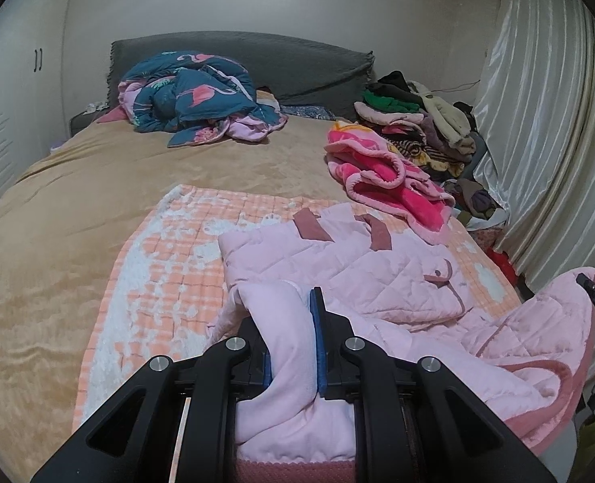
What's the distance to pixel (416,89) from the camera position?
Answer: I'd say 155.0 cm.
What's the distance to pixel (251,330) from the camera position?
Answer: I'd say 8.8 cm.
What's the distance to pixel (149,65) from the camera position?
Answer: I'd say 98.0 cm.
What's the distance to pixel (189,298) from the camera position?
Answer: I'd say 38.0 cm.
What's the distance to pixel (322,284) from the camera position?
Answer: I'd say 36.6 cm.
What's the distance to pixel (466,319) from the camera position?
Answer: I'd say 40.2 cm.
